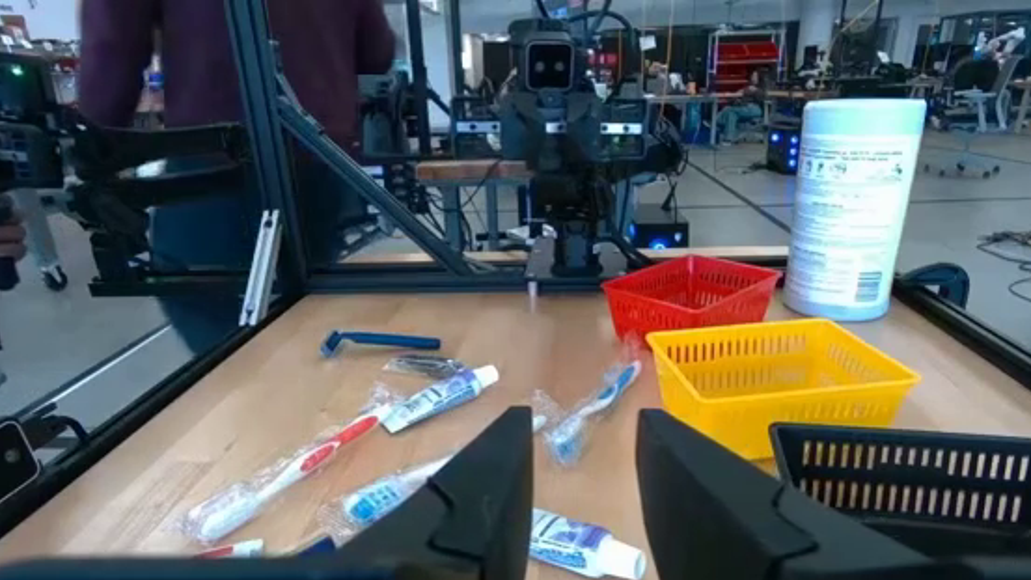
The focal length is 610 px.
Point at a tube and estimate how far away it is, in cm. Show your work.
Pixel: (465, 385)
Opposite edges: (383, 424), (496, 371)
Size in the image = √((496 − 383)² + (424 − 371)²) = 125 px
Physical size ≈ 10.2 cm
Distance from the camera = focal length × physical size ÷ size in the image = 610 × 10.2 ÷ 125 = 49.8 cm
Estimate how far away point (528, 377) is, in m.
0.536
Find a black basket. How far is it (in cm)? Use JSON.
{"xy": [970, 495], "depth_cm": 33.4}
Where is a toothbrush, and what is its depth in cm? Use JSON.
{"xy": [567, 435], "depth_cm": 43.9}
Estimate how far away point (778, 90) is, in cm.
427.0
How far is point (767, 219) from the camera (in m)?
3.717
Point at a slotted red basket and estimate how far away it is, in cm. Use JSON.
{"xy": [692, 291], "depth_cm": 67.1}
